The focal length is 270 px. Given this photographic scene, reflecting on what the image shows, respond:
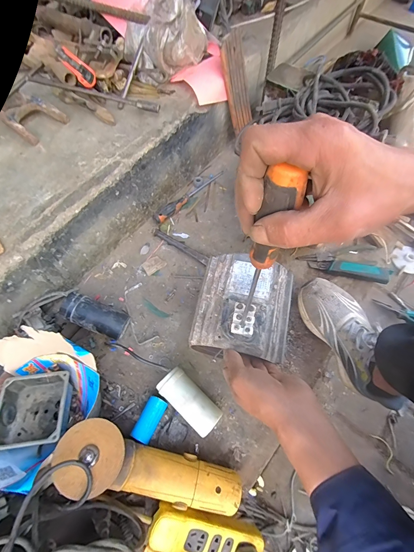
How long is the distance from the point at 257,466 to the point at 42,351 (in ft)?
1.434

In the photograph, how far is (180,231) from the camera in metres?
0.677

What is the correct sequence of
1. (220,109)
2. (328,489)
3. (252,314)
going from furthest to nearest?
(220,109)
(252,314)
(328,489)

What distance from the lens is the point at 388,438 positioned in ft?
2.081

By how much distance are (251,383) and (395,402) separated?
0.356 m

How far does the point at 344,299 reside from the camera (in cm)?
53.1

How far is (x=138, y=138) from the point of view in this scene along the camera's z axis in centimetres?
57.3

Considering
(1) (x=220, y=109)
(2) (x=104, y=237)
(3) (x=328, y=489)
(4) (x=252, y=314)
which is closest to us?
(3) (x=328, y=489)

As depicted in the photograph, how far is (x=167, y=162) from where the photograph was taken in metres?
0.627

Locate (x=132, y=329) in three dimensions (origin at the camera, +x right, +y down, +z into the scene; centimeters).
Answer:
(-15.8, 11.4, 57.0)

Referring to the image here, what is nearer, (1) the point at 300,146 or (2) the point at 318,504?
(1) the point at 300,146

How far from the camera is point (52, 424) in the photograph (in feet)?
1.469

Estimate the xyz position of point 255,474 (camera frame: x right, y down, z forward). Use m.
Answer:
(0.090, 0.367, 0.499)

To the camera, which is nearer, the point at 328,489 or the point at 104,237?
the point at 328,489

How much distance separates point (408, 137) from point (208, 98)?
47.0 cm

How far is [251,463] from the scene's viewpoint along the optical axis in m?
0.492

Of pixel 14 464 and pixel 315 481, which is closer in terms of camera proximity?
pixel 315 481

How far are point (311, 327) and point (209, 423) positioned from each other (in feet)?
0.911

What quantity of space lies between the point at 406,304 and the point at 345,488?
703 millimetres

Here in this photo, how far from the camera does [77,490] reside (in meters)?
0.373

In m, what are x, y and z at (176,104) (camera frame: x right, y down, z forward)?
(-0.070, -0.391, 0.616)

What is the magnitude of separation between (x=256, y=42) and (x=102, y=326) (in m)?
0.816

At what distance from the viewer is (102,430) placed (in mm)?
415
